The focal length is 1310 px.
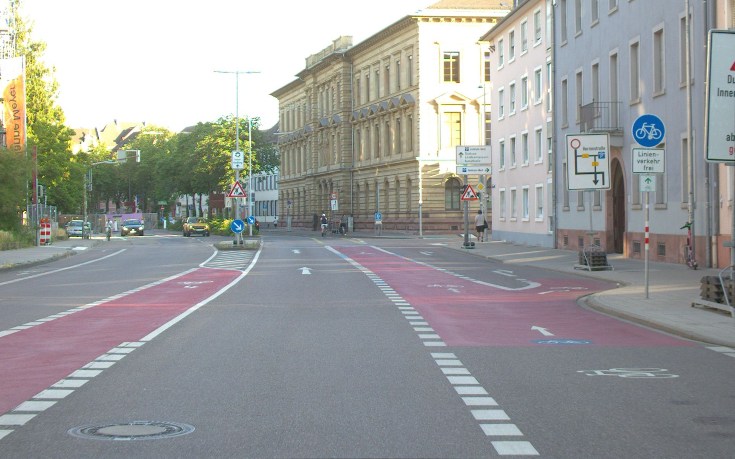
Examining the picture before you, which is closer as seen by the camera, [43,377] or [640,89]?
[43,377]

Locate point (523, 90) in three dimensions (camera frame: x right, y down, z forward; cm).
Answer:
(811, -684, 6695)

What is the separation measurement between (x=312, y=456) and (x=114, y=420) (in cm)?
211

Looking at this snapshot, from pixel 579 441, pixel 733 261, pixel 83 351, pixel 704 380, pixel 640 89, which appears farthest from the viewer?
pixel 640 89

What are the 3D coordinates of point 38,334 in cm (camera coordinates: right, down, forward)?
(-429, 142, 1722)

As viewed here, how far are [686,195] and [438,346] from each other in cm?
2466

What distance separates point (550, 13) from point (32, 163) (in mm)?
27702

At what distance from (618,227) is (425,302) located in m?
25.3

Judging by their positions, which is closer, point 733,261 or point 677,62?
point 733,261

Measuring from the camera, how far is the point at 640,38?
43.5 metres

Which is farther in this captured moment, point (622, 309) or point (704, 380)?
point (622, 309)

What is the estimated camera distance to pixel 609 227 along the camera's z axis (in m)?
48.4

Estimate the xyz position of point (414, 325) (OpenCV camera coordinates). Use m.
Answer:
(0.69, 1.38, 18.09)

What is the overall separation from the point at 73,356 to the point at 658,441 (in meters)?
7.35

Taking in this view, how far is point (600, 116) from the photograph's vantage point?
1780 inches

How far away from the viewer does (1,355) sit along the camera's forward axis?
14.6m

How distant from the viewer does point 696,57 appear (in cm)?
3721

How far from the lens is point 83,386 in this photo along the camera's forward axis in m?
11.5

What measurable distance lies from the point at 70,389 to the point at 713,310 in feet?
40.1

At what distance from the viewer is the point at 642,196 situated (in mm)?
43418

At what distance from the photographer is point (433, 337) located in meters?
16.3

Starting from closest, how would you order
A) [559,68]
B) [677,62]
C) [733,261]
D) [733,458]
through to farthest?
[733,458] → [733,261] → [677,62] → [559,68]

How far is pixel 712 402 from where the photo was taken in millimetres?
10679
